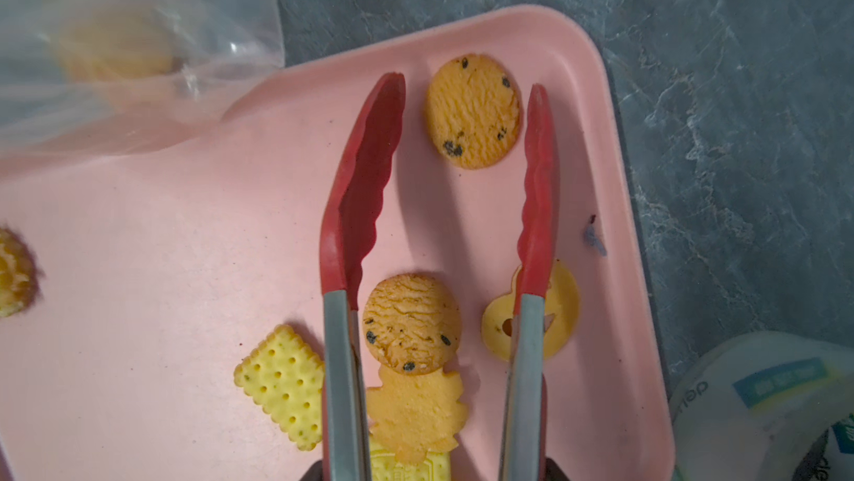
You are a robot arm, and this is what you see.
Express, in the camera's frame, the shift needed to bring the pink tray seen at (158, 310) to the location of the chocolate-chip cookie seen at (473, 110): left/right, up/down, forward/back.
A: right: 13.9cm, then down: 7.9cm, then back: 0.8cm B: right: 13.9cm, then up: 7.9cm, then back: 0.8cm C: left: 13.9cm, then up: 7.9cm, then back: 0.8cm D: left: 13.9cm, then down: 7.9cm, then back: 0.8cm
B: right: 13.9cm, then up: 7.9cm, then back: 0.8cm
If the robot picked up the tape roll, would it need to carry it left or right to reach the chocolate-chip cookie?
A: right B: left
B: left
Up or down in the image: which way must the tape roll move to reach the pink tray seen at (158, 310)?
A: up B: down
A: up
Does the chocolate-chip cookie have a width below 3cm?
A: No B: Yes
A: No
